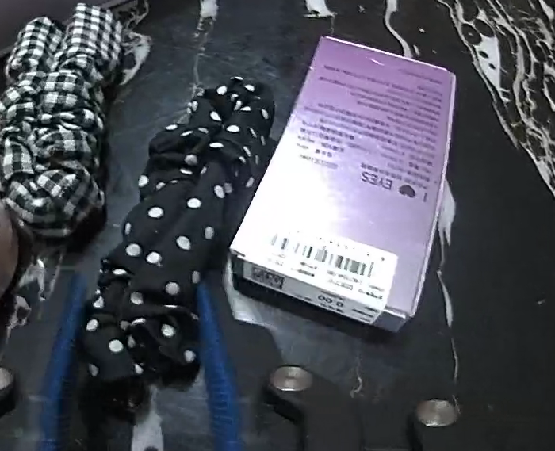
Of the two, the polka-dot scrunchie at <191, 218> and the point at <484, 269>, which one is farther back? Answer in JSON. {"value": "point at <484, 269>"}
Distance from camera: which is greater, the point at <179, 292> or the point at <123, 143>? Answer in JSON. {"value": "point at <123, 143>"}
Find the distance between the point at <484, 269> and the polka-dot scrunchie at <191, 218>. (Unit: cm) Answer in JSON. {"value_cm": 9.0}
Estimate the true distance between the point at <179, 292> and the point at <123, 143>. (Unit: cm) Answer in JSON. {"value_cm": 6.7}
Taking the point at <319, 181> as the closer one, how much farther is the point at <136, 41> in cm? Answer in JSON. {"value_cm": 4.7}
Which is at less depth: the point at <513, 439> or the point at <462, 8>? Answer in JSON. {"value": "point at <513, 439>"}
